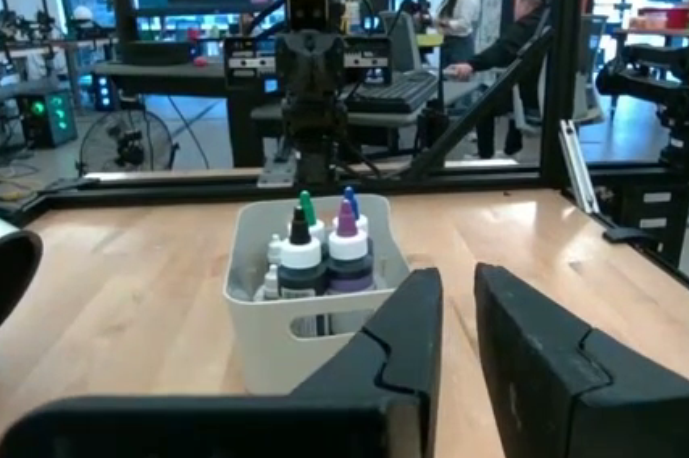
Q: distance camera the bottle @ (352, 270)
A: 376 millimetres or so.
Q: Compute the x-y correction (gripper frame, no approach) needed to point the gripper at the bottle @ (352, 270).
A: The gripper should go 48 millimetres to the left and 128 millimetres down.
